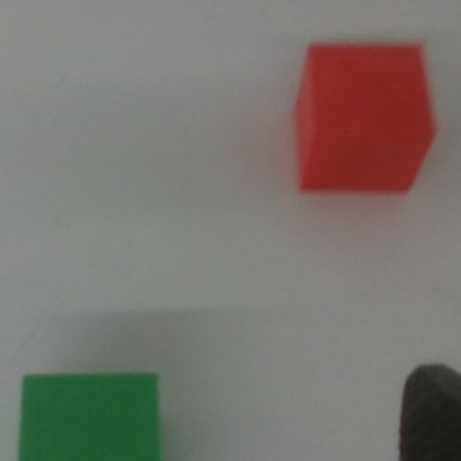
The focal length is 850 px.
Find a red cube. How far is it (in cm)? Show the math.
Position in the image: (365, 114)
Edge pixels: (364, 42), (364, 193)
Size in pixels = 193 - 42 = 151 px
Actual size ~ 7.0 cm
Distance = focal length * actual size / size in pixels = 850 * 7.0 / 151 = 39.4 cm
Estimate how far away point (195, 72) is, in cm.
44.8
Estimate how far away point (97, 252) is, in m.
0.397
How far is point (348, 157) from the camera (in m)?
0.378
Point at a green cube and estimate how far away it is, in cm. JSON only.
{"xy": [87, 454], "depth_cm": 29.6}
